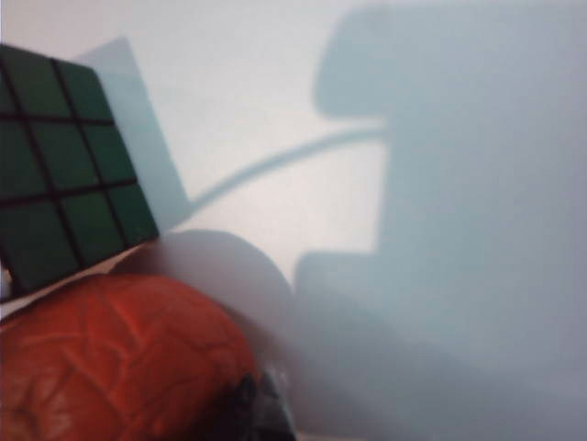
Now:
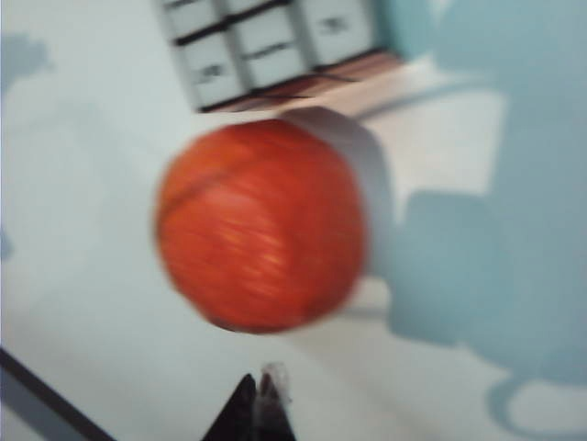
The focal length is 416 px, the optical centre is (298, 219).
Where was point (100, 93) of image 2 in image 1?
out of view
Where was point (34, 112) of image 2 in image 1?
out of view
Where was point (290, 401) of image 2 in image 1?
out of view
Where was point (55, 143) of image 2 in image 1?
out of view
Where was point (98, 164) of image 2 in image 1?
out of view
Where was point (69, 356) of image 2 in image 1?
out of view
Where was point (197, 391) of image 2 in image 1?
out of view
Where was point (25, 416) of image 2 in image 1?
out of view
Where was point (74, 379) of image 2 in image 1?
out of view
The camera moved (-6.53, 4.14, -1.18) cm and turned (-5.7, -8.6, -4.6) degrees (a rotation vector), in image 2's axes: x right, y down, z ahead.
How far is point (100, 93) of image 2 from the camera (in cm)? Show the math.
Match in image 1: out of view, so can't triangulate
Depth by eye ≈ 19.9 cm
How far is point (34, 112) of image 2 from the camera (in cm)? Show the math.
Match in image 1: out of view, so can't triangulate
Depth by eye ≈ 21.5 cm
